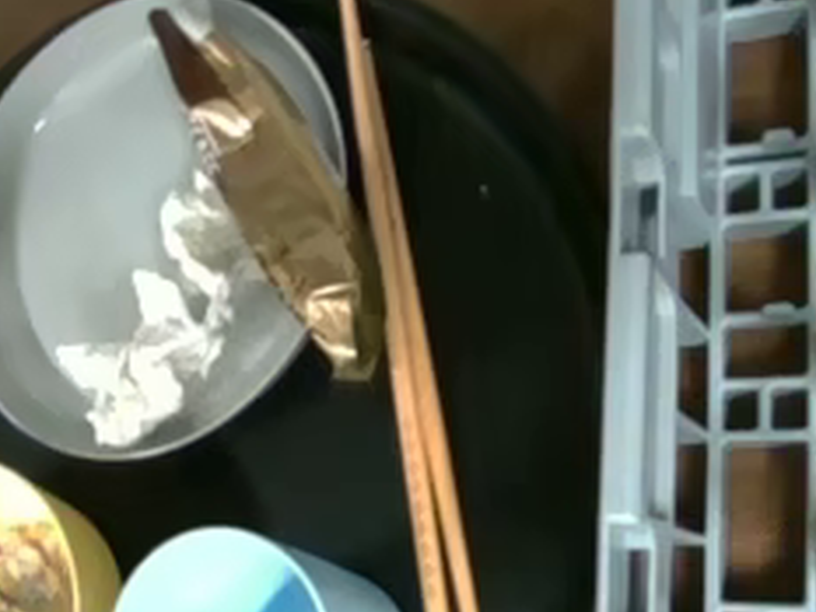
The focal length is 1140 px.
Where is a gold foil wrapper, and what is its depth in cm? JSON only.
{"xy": [288, 204], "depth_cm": 39.7}
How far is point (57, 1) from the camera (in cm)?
51.2
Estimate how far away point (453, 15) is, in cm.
42.2
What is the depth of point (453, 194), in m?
0.407
